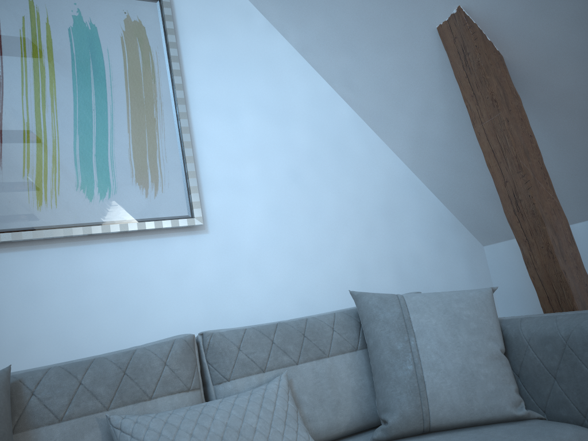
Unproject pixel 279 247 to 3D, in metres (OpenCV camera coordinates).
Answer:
(-0.07, 0.13, 2.48)

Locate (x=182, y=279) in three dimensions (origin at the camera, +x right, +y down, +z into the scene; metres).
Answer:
(-0.49, 0.26, 2.24)

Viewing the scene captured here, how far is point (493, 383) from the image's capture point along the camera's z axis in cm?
154

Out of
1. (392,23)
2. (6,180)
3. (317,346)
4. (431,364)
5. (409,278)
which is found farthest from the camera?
(409,278)

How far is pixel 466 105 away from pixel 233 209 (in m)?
1.14

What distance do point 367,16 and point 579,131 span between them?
107cm

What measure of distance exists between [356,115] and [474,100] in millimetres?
855

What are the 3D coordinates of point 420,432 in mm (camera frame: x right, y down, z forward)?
(379, 639, 1533)

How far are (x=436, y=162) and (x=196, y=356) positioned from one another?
1.79 meters

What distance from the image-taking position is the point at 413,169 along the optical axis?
2.96 m

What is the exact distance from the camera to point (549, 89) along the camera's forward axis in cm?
213

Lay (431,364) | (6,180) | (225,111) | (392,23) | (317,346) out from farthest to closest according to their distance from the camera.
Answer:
1. (225,111)
2. (392,23)
3. (6,180)
4. (317,346)
5. (431,364)

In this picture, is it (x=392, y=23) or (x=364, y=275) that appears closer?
(x=392, y=23)

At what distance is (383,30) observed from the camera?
2393 mm

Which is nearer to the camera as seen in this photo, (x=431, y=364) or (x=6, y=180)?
(x=431, y=364)

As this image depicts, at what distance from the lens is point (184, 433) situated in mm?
1290

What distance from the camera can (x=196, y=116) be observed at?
245cm

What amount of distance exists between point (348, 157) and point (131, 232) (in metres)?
1.24

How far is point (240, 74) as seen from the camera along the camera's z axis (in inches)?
103

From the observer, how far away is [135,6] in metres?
2.41

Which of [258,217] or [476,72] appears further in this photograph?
[258,217]

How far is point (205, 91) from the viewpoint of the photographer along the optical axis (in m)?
2.51

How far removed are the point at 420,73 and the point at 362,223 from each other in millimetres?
816
